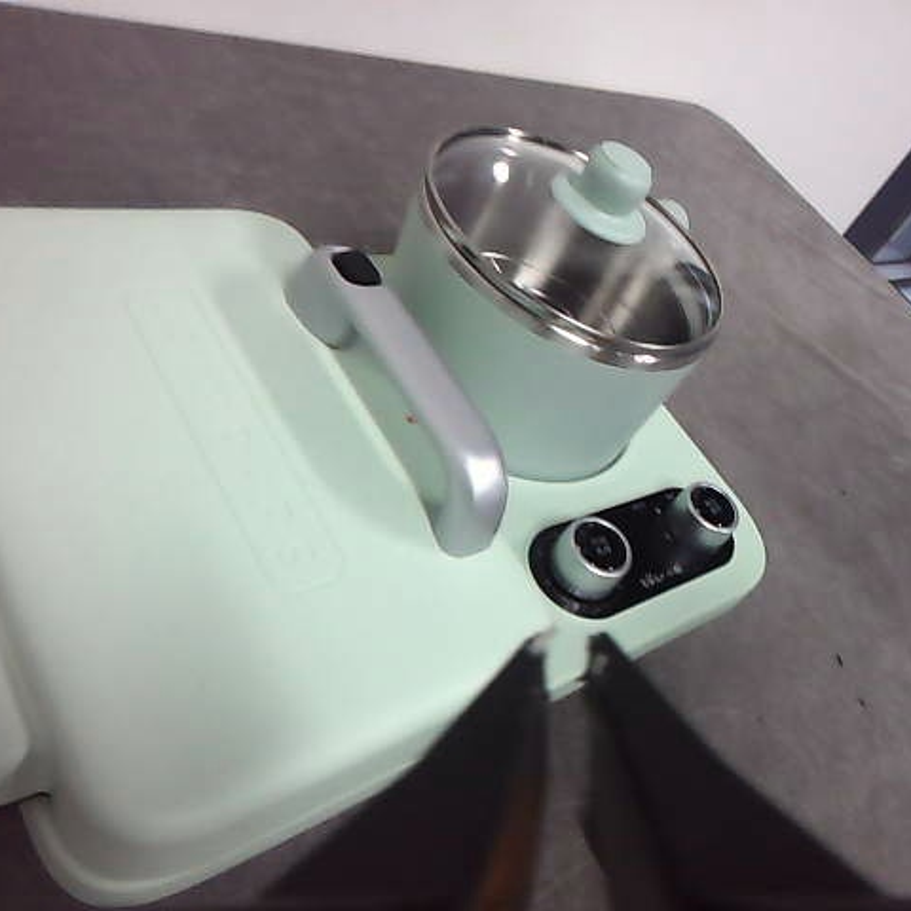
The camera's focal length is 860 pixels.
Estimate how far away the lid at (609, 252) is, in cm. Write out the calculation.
Physical span ≈ 15.4 cm
Edge pixels: (430, 163), (720, 308)
Span in the image = √((720 - 430)² + (308 - 163)²) = 324 px
Depth = focal length · physical span / span in the image = 860 · 15.4 / 324 = 40.9 cm
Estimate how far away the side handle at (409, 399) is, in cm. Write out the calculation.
Physical span ≈ 13.6 cm
Edge pixels: (317, 250), (494, 535)
Span in the image = √((494 - 317)² + (535 - 250)²) = 335 px
Depth = focal length · physical span / span in the image = 860 · 13.6 / 335 = 34.9 cm
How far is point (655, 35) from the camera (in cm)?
94.3
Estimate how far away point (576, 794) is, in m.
0.38
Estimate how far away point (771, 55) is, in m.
1.09
